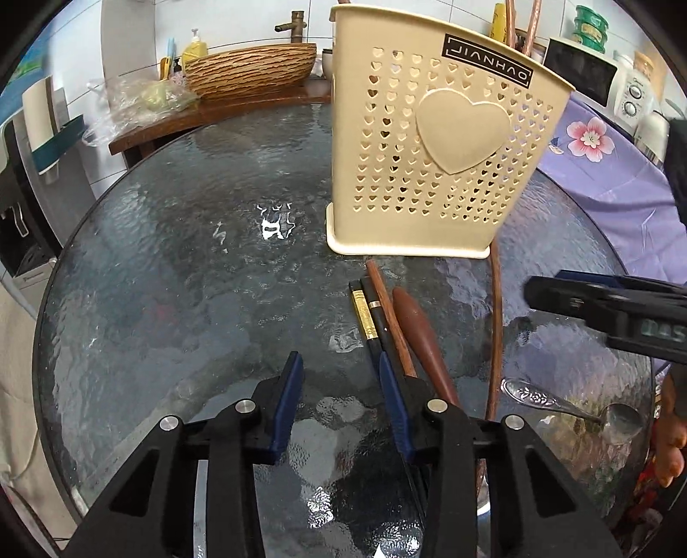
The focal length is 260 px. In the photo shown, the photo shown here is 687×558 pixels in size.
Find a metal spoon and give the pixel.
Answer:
(569, 408)

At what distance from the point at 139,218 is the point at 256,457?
25.7 cm

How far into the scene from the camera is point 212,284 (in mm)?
160

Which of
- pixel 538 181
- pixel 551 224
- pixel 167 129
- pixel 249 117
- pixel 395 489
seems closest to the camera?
pixel 395 489

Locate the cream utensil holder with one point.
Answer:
(438, 141)

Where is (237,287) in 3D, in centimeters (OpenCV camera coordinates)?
(-6.8, -0.1, 16.0)

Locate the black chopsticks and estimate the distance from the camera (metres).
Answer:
(366, 316), 0.148 metres

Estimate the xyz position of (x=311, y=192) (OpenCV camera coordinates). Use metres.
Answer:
(-0.029, -0.088, 0.231)

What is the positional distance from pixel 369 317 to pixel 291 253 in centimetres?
7.3

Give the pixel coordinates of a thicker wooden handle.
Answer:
(419, 331)

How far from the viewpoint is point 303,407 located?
0.119 m

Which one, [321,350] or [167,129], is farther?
[167,129]

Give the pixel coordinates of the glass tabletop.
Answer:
(172, 267)

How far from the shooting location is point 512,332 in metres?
0.152

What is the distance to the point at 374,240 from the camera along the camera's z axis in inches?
6.93

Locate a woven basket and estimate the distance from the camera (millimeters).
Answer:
(253,70), 434 millimeters

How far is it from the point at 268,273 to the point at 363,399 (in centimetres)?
9.9

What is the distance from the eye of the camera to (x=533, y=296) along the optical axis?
12.1 cm

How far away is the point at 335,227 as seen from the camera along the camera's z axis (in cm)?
17.2

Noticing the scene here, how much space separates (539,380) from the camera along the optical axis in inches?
5.11

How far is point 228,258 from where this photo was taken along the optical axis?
0.574 ft

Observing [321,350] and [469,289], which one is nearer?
[321,350]

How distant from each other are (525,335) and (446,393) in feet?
0.285
